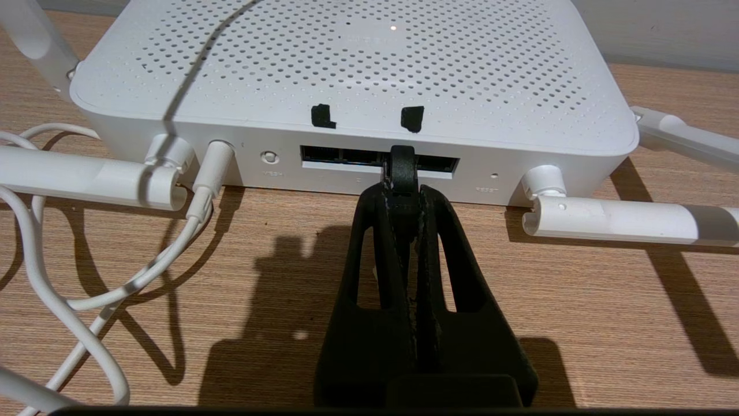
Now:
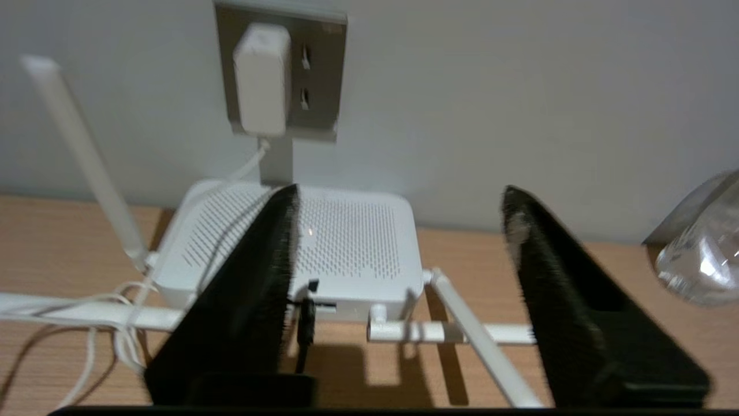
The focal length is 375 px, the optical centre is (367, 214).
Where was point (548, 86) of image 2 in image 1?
out of view
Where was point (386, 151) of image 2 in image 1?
out of view
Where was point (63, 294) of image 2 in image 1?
out of view
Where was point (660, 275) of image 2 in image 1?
out of view
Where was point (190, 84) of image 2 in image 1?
out of view
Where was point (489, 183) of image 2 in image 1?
out of view
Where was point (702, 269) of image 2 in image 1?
out of view
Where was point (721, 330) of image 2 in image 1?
out of view
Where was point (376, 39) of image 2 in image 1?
out of view
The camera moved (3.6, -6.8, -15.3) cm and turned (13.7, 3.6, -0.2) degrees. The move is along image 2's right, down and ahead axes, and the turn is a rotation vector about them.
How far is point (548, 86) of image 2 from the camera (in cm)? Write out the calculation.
In image 1: out of view, so can't triangulate
Depth ≈ 29.9 cm
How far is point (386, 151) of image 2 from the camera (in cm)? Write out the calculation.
In image 1: out of view, so can't triangulate
Depth ≈ 32.6 cm
